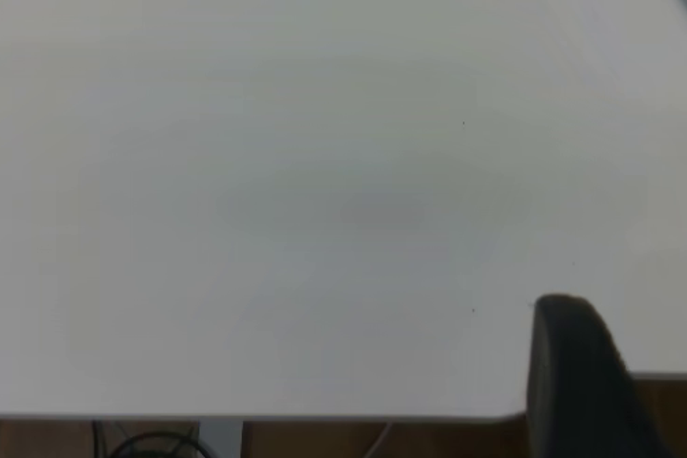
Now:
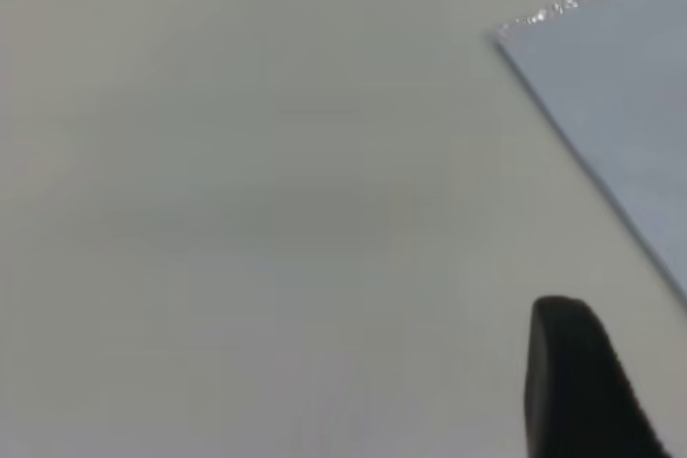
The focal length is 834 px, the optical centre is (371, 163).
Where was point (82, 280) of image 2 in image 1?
[154, 46]
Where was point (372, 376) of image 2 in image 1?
[431, 154]
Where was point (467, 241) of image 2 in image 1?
[539, 39]
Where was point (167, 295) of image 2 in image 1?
[235, 66]
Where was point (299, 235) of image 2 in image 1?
[368, 22]
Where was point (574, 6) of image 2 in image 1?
out of view
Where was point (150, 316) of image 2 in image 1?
[218, 83]
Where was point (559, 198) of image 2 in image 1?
[638, 5]
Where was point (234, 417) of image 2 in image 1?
[294, 179]
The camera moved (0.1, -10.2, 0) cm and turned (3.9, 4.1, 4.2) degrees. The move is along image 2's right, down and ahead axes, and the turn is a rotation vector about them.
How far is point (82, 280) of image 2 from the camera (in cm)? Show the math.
In image 1: (154, 46)
Lens distortion: small
Without the rotation = (154, 46) rotated by (-3.9, -4.1, -4.2) degrees = (85, 120)
Shift in y = 120 - 280 = -160 px
Pixels from centre = 120 - 163 = -43 px
Depth = (focal length * move down - pixels from centre * move ahead) / shift = (834 * (-10.2) - (-43) * 0) / (-160) = (-8506.8 - 0) / (-160) = -8506.8 / (-160) = 53.2 cm
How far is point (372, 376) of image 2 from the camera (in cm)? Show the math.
In image 1: (431, 154)
Lens distortion: small
Without the rotation = (431, 154) rotated by (-3.9, -4.1, -4.2) degrees = (373, 209)
Shift in y = 209 - 376 = -167 px
Pixels from centre = 209 - 163 = 46 px
Depth = (focal length * move down - pixels from centre * move ahead) / shift = (834 * (-10.2) - 46 * 0) / (-167) = (-8506.8 - 0) / (-167) = -8506.8 / (-167) = 50.9 cm
